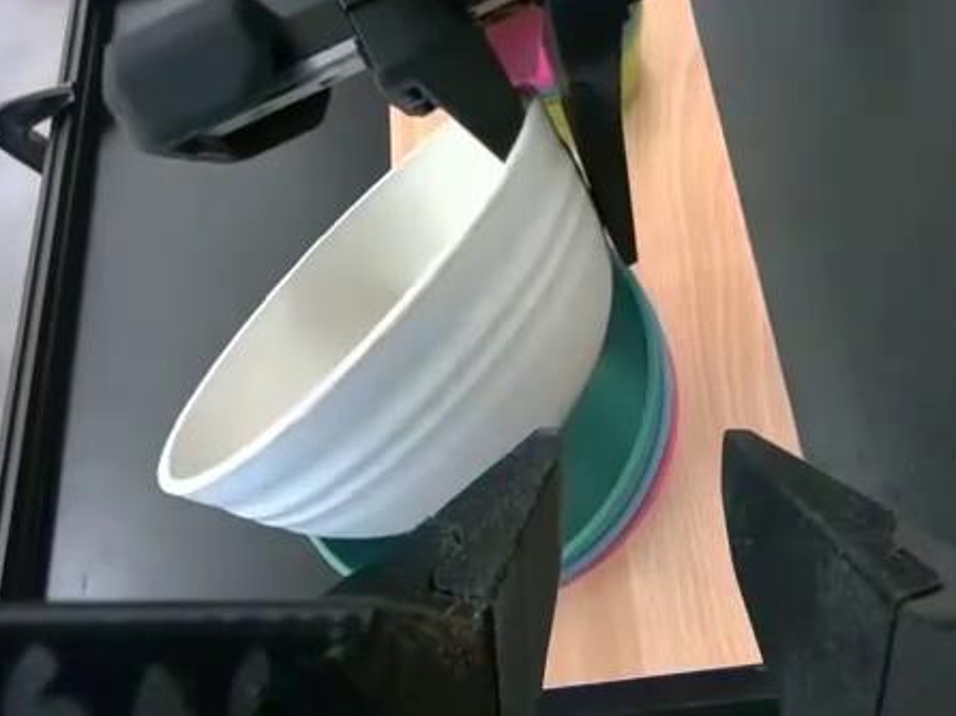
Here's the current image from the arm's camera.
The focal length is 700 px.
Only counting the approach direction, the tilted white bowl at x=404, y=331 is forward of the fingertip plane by 1.7 in.
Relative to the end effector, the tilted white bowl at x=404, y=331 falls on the left.
